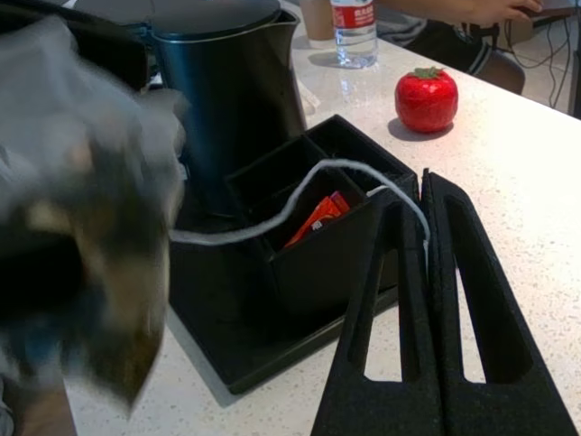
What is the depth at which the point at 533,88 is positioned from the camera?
5.747 feet

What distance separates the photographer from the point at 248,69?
52.9 cm

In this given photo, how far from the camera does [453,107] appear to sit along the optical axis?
66.6cm

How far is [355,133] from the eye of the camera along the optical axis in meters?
0.511

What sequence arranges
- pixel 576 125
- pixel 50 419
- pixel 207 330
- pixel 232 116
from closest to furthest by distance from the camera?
1. pixel 207 330
2. pixel 232 116
3. pixel 576 125
4. pixel 50 419

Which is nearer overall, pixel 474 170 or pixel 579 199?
pixel 579 199

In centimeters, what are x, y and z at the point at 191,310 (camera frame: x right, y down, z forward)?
(-7.9, 7.6, 49.9)

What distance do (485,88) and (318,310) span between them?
0.476 metres

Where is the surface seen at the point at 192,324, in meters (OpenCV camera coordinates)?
(-0.076, 0.085, 0.483)

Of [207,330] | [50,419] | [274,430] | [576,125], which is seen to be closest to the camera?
[274,430]

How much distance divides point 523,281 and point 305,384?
0.192 meters

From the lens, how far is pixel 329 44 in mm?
1011

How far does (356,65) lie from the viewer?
3.003 ft

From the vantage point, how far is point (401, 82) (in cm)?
68.4

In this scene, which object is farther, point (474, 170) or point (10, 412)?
point (10, 412)

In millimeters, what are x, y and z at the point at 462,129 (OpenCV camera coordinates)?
(207, -106, 675)

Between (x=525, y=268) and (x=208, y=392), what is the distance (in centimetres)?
26.6

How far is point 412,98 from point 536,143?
0.150 m

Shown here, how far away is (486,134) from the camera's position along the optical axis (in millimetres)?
657

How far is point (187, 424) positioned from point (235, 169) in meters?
0.252

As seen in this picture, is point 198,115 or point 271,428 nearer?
point 271,428

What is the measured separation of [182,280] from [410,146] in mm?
300

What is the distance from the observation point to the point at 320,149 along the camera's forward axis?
0.558m
